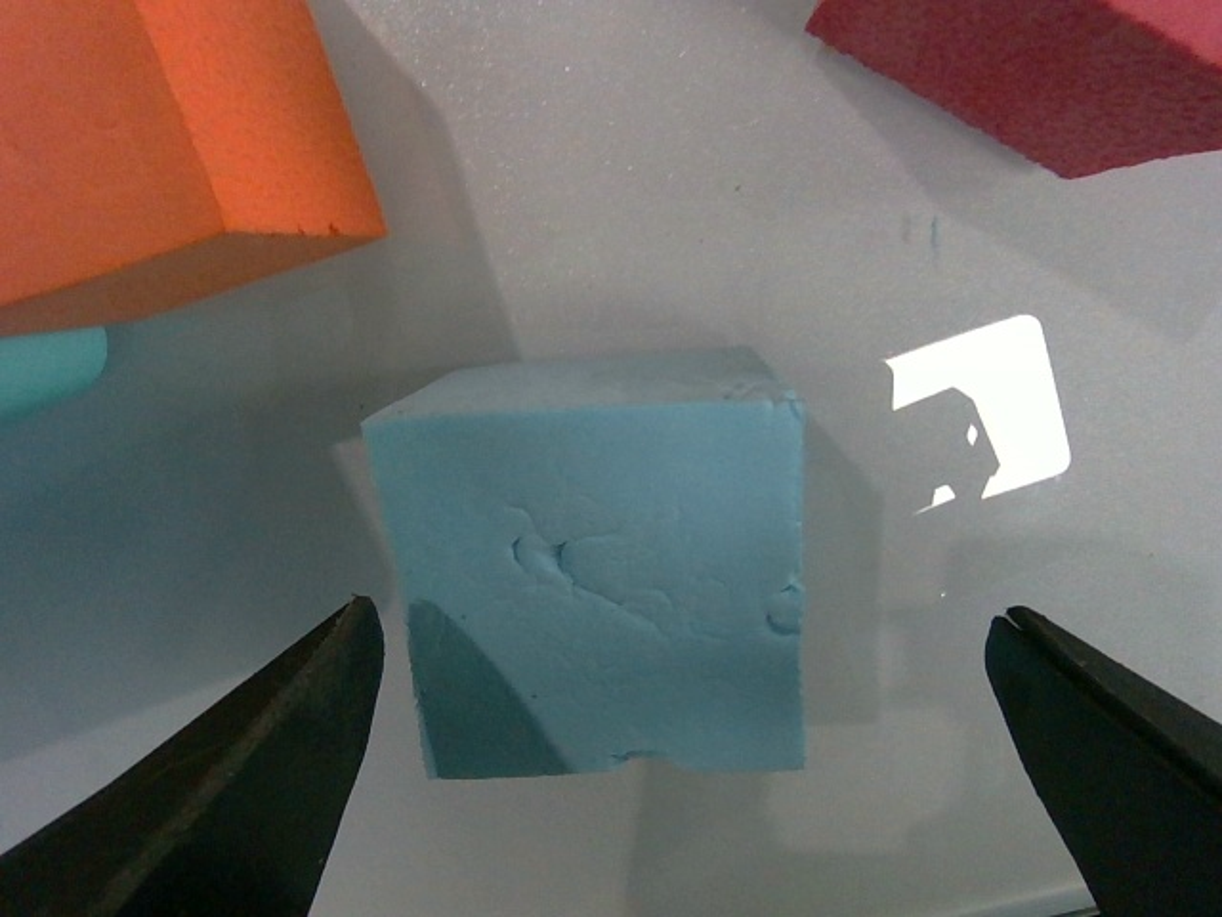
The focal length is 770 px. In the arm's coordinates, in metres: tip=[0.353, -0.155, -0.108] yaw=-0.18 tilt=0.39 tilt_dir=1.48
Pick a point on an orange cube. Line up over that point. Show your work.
Orange cube: pixel (153, 136)
Where the gripper would land: (674, 615)
Gap right in the image ≈ -0.073 m
Gap up in the image ≈ 0.065 m
Image right, in the arm's axes = (cos(yaw), sin(yaw)) = (cos(-0.18), sin(-0.18)) = (0.984, -0.179)
Image up, in the arm's axes = (-sin(yaw), cos(yaw)) = (0.179, 0.984)
Move = gap right × image right + gap up × image up = -0.073 × (0.984, -0.179) + 0.065 × (0.179, 0.984) = (-0.060, 0.077) m
Target = tip + move = (0.353, -0.155) + (-0.060, 0.077) = (0.293, -0.078) m
Distance to move = √((-0.060)² + 0.077²) = 0.098 m
Lined up before moving (within 0.02 m)? 0.098 ≥ 0.02, so no
